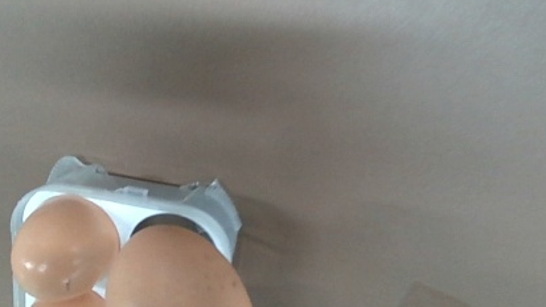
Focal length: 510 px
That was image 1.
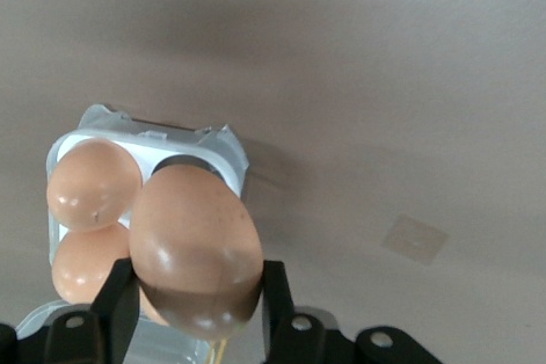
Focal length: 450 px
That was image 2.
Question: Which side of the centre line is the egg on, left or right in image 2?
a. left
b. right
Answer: a

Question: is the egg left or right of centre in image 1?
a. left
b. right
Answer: a

